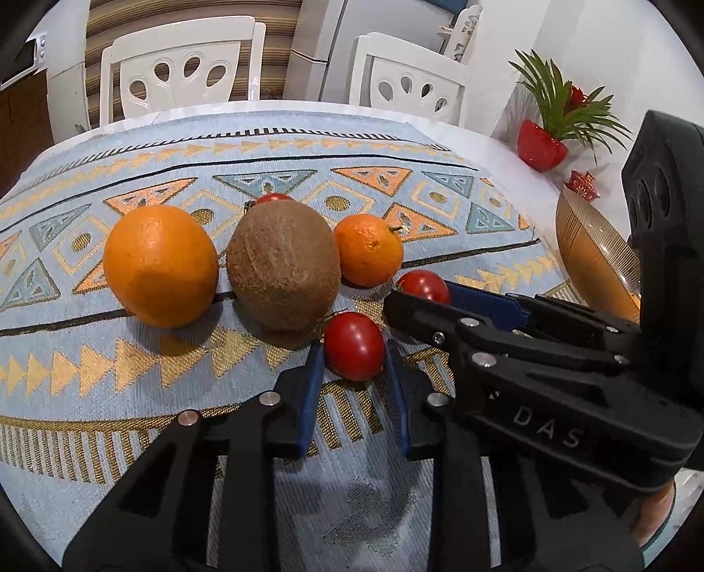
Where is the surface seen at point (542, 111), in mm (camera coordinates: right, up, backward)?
(494, 444, -470)

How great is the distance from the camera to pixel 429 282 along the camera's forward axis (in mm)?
135

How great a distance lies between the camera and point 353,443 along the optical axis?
0.10 meters

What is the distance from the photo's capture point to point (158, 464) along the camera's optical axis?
4.4 cm

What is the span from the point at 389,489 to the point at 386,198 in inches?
7.97

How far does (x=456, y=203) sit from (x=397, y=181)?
2.42 inches

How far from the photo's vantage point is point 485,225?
0.780ft

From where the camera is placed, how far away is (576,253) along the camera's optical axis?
0.21 meters

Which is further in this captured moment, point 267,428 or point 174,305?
point 174,305

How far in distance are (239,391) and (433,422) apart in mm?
82

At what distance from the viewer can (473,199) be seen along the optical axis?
26.4 cm

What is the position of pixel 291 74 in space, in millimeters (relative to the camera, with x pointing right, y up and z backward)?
(-303, 1041, -1042)

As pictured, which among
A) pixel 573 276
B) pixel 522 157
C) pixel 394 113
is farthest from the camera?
pixel 522 157

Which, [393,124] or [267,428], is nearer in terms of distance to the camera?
[267,428]

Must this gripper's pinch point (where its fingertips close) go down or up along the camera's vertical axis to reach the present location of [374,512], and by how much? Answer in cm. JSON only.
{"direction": "down", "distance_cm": 6.3}

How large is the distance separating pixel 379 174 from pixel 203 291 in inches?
7.39

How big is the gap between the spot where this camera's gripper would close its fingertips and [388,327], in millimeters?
27

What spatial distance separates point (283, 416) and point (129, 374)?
8.6cm

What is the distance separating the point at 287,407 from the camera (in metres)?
0.08

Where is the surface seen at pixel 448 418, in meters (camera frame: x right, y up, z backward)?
(0.027, -0.038, -0.066)

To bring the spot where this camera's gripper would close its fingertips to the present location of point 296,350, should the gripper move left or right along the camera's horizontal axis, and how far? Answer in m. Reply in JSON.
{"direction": "left", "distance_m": 0.026}

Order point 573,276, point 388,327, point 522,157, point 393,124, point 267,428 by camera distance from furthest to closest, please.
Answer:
point 522,157 → point 393,124 → point 573,276 → point 388,327 → point 267,428

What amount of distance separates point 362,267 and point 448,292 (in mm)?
48

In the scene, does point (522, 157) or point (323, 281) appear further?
point (522, 157)

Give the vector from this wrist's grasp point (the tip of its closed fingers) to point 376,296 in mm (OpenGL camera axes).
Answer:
(15, 27, -26)

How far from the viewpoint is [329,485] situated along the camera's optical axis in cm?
9.0

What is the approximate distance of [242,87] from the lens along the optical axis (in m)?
1.18
